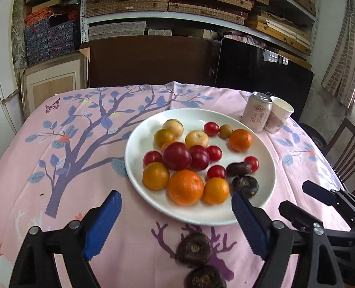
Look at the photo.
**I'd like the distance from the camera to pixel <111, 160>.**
~10.0 in.

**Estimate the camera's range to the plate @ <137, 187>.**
~7.3 in.

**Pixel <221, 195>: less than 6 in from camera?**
No.

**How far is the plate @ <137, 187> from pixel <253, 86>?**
~44.0 in.

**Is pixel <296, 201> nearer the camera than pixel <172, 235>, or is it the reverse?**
Pixel <172, 235>.

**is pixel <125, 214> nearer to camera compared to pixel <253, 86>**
Yes.

